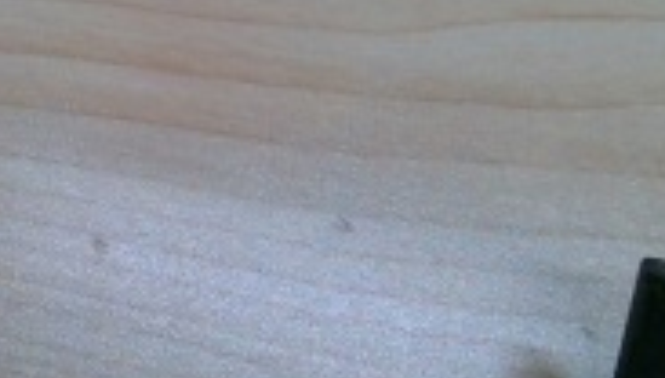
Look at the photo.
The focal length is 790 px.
Of the spot at pixel (234, 183) and the spot at pixel (590, 78), the one in front from the camera's view is the spot at pixel (234, 183).
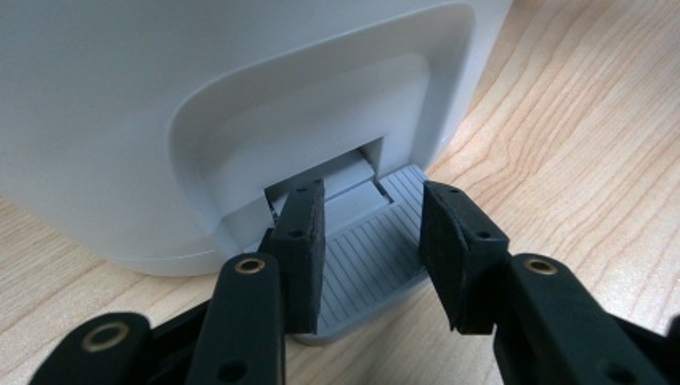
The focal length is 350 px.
Of the spot at pixel (629, 124) and the spot at pixel (607, 55), the one in front from the camera's view is the spot at pixel (629, 124).
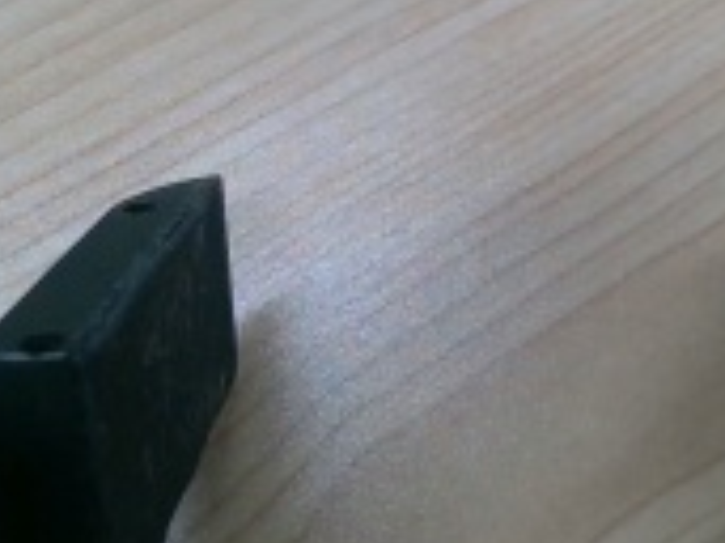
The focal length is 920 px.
Of the spot at pixel (95, 498) and the spot at pixel (655, 489), the one in front from the camera's view is the spot at pixel (95, 498).
